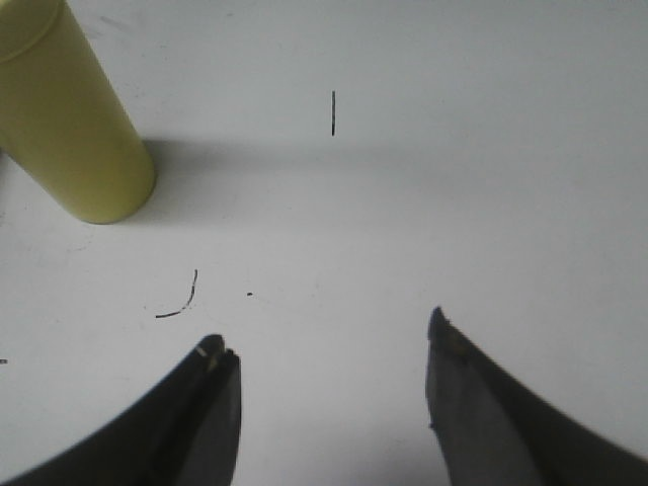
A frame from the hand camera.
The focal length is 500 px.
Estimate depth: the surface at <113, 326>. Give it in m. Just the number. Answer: 0.298
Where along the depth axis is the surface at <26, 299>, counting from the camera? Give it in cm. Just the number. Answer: 30.3
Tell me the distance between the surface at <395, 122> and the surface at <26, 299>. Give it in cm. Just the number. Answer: 26.8
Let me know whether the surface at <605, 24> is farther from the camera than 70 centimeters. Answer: No.
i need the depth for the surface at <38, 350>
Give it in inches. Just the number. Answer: 11.4
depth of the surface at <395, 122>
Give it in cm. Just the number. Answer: 36.5
